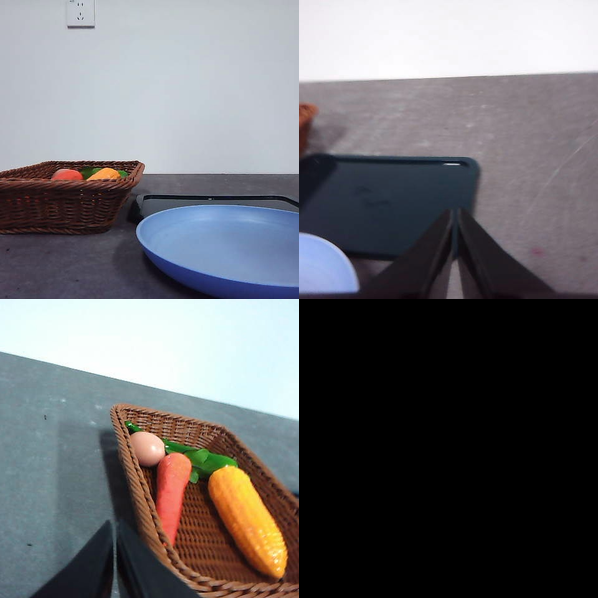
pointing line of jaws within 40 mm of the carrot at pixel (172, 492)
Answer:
no
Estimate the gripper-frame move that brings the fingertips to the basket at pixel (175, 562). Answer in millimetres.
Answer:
right by 41 mm, down by 70 mm, forward by 63 mm
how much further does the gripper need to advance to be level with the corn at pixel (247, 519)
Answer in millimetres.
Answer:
about 159 mm
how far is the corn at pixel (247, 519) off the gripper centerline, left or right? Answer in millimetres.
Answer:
right by 134 mm
